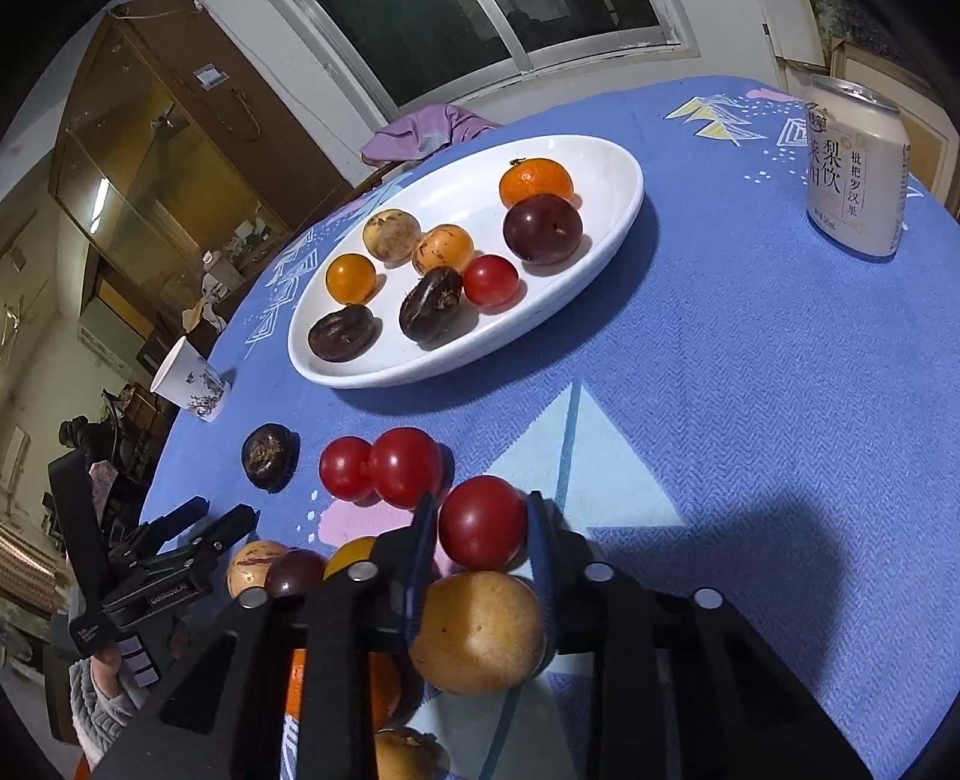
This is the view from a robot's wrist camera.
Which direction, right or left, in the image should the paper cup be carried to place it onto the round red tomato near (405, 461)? right
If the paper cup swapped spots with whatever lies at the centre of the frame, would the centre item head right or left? left
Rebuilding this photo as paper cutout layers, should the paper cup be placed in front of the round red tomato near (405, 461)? no
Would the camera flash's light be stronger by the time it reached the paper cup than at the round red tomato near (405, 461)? no
